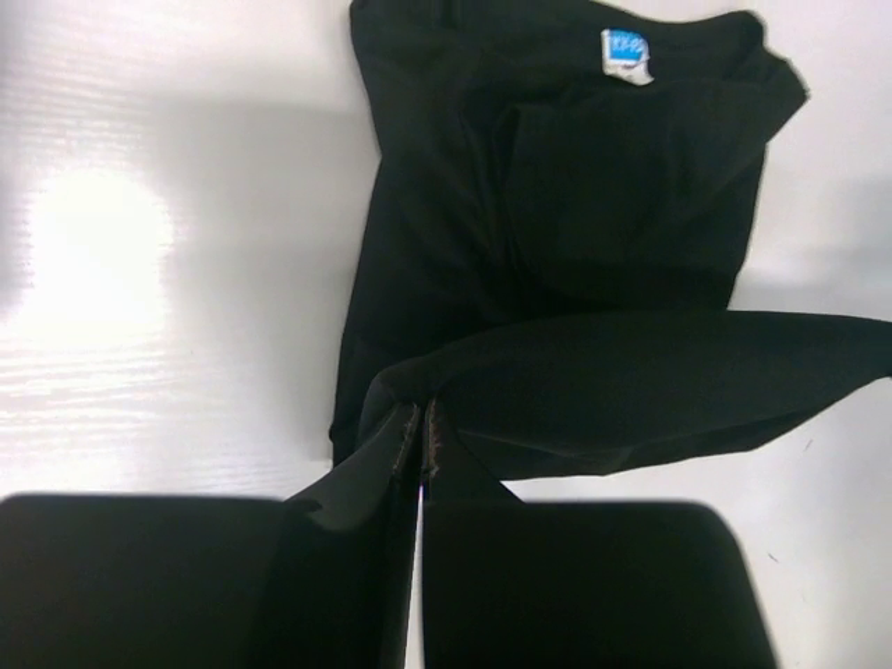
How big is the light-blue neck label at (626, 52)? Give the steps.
Real span ≈ 2.4 cm
Endpoints: (626, 31), (628, 81)
Apparent span = √((628 − 626)² + (81 − 31)²) = 50 px
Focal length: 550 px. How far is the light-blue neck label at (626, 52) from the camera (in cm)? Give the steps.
Distance from the camera = focal length × real span ÷ apparent span = 550 × 2.4 ÷ 50 = 26.4 cm
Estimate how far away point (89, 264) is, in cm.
20.3
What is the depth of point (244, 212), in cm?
22.1
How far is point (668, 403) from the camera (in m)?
0.194
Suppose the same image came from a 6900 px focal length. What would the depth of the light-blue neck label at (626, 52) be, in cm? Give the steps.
Distance from the camera = focal length × real span ÷ apparent span = 6900 × 2.4 ÷ 50 = 331.2 cm
